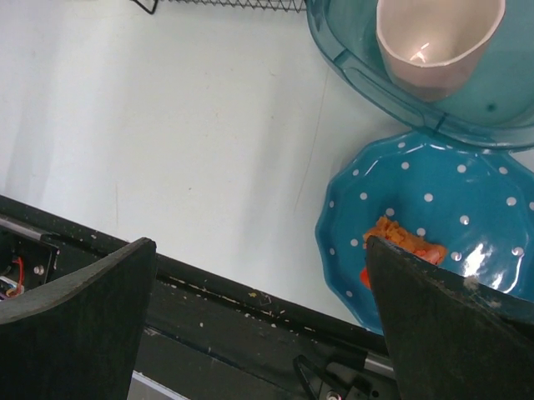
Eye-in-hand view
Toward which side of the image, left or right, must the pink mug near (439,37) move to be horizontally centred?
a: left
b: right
a
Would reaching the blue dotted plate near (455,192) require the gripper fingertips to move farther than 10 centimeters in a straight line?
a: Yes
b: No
a
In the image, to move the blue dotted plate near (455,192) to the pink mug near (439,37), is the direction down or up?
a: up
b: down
a
